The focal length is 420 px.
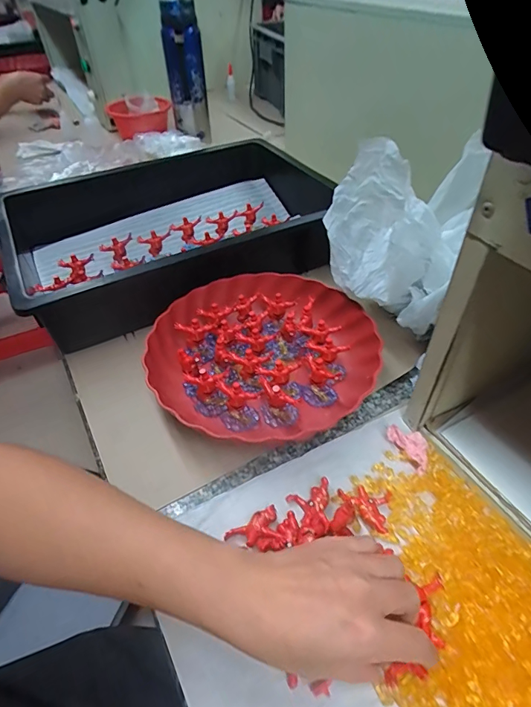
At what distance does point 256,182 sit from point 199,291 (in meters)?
0.312

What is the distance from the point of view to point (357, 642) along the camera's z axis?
8.82 inches

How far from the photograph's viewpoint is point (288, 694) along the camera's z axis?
276 mm

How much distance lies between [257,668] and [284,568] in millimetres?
95

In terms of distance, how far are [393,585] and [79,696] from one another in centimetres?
28.3

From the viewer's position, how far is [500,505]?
1.164 ft

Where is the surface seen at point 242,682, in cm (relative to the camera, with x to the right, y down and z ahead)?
(-1.6, 22.0, 27.9)

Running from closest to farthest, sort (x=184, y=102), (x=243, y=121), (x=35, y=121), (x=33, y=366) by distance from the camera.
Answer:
(x=184, y=102)
(x=35, y=121)
(x=243, y=121)
(x=33, y=366)

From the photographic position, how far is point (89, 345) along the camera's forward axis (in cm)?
50.9

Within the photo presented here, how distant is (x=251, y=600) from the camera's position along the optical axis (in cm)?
23.3

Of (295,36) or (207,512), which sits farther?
(295,36)

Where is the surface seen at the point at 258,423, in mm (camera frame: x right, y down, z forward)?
(-7, 70, 419)

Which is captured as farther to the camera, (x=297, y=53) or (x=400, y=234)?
(x=297, y=53)

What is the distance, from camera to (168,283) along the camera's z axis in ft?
1.601

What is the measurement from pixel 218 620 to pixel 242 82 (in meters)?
1.264

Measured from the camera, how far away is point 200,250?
48.2 centimetres

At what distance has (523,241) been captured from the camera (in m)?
0.239

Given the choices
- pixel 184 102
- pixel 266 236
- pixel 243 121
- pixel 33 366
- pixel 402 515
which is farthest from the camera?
pixel 33 366

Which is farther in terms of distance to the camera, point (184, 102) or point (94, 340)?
point (184, 102)

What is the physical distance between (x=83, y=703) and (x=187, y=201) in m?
0.652

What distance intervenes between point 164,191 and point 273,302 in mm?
388

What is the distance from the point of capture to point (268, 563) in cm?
25.2

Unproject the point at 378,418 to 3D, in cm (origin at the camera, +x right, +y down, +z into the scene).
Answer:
(11.4, 6.6, 42.1)
